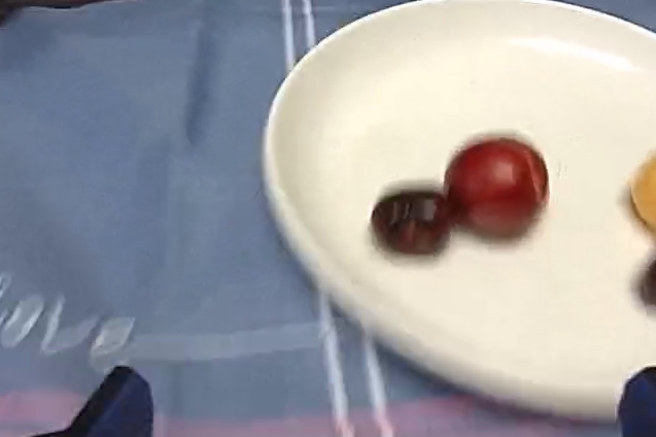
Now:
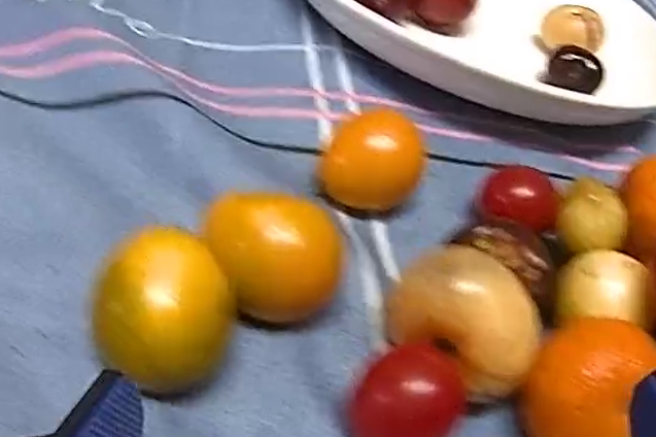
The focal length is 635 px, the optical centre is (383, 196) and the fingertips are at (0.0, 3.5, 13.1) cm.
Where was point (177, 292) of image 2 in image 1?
out of view
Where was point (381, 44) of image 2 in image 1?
[417, 350]
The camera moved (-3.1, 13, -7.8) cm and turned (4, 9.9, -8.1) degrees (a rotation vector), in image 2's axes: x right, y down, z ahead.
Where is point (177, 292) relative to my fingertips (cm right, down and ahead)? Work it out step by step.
Match in image 1: out of view, so can't triangulate
Estimated depth ≈ 14.4 cm
Right of the camera ≈ -4.9 cm
Down from the camera ≈ 2.3 cm
Offset = (right, down, depth) - fingertips = (-4.9, 2.3, 14.4) - (0.0, 3.5, 13.1) = (-4.9, -1.2, 1.3) cm
Would closing now pinch that exact spot? no
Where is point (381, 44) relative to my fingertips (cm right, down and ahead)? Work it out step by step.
Match in image 1: (417, 350)
Lens distortion: small
Without the rotation = (417, 350) rotated by (-4, -9.9, 8.1) degrees = (281, 395)
Disparity in y = 395 - 44 = 351 px
Pixels from centre = 395 - 196 = 199 px
Depth = (focal length × move down - pixels from centre × move ahead) / disparity = (635 × 13 - 199 × (-7.8)) / 351 = (8255 - (-1552.2)) / 351 = 9807.2 / 351 = 27.9 cm
Right of the camera = (x - centre x) × depth / focal length = (381 - 383) × 27.9 / 635 = -0.1 cm
Down from the camera = (y - centre y) × depth / focal length = (44 - 196) × 27.9 / 635 = -6.7 cm
Offset = (right, down, depth) - fingertips = (-0.1, -6.7, 27.9) - (0.0, 3.5, 13.1) = (-0.1, -10.2, 14.8) cm
Would closing now pinch that exact spot? no
